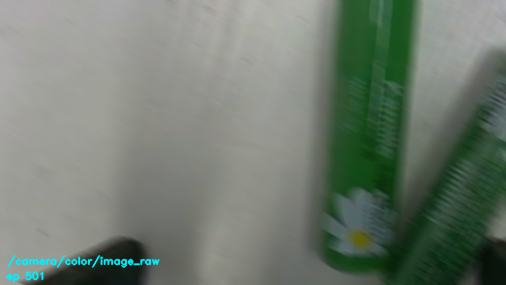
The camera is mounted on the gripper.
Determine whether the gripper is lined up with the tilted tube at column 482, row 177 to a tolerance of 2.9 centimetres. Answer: no
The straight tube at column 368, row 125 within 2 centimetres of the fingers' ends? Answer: no
